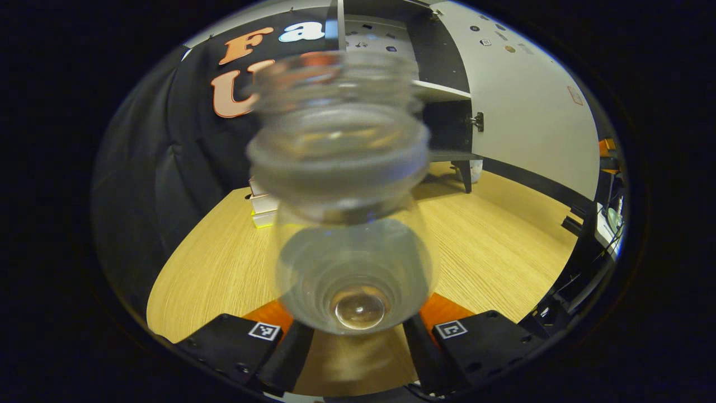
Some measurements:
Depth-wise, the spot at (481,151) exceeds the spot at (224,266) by 0.12 m.
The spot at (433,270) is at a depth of 0.21 m.
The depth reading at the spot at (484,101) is 0.28 m.
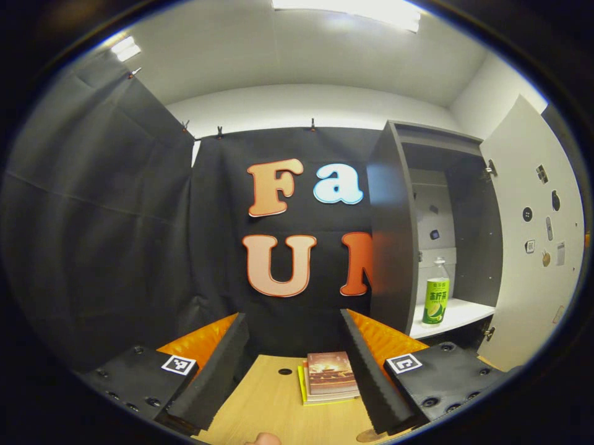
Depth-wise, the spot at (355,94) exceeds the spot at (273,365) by 1.09 m.
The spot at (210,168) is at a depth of 0.98 m.
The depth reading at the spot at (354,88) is 1.78 m.
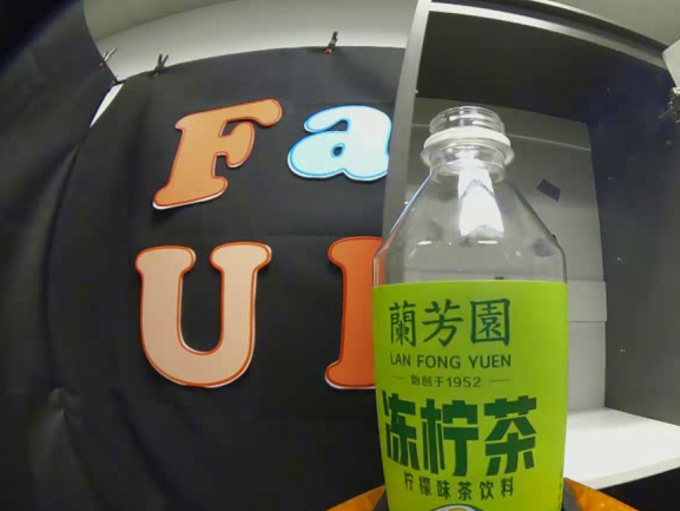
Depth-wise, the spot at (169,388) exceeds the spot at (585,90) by 0.21 m.
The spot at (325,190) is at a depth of 0.78 m.
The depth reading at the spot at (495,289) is 0.08 m.
